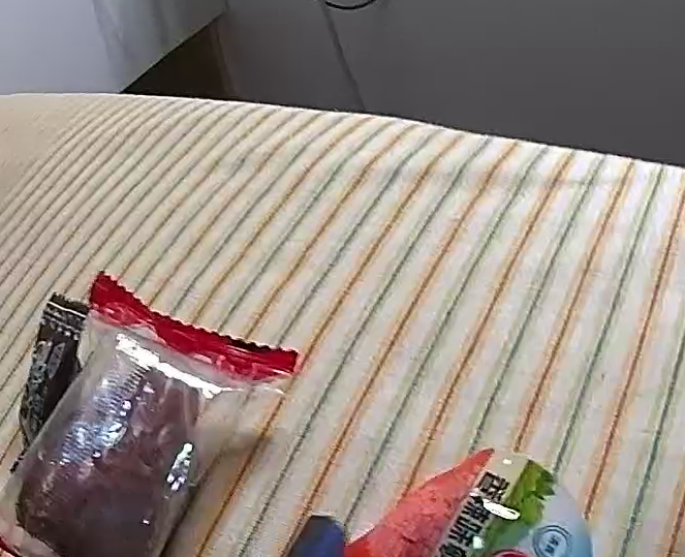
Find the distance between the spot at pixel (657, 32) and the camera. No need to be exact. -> 44 cm
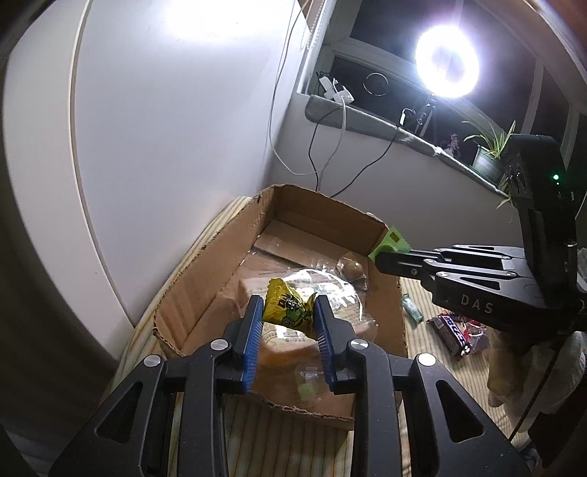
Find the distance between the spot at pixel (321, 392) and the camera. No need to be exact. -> 15 cm
